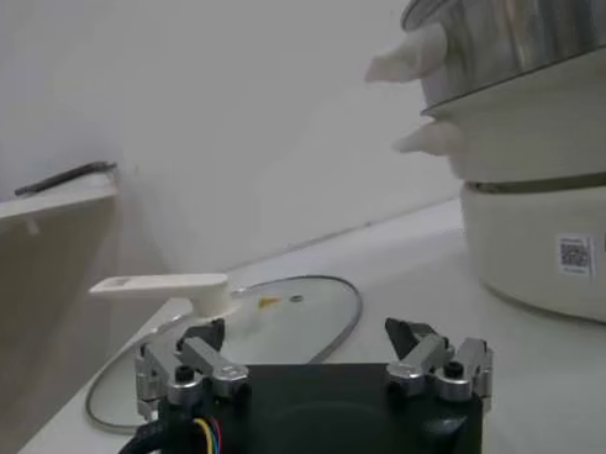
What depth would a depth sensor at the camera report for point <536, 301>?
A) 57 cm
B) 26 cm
B) 26 cm

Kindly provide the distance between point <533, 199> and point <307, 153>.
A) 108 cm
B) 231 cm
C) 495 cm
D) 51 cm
D) 51 cm

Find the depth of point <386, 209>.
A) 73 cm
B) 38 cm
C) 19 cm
A) 73 cm

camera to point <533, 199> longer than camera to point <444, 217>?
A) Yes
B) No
B) No

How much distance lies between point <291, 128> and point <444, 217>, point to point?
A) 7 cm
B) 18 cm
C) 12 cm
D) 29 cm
D) 29 cm

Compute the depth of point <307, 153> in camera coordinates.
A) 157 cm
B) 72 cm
B) 72 cm

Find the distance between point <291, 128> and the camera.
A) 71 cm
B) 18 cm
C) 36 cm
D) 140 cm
A) 71 cm

